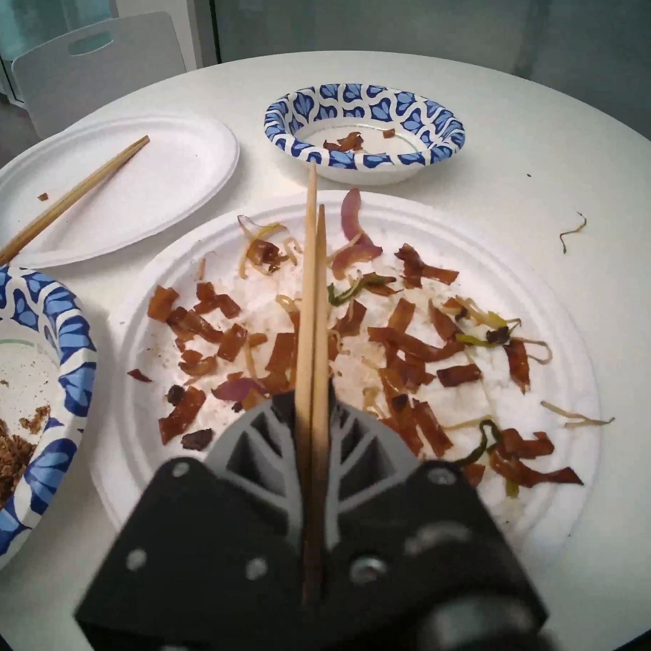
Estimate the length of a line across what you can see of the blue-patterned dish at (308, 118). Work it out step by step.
Physical span ≈ 16.8 cm
Edges: (264, 124), (463, 144)
Span in pixels = √((463 − 264)² + (144 − 124)²) = 200 px
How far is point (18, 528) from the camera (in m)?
0.096
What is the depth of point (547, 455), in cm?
14.1
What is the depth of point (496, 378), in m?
0.181
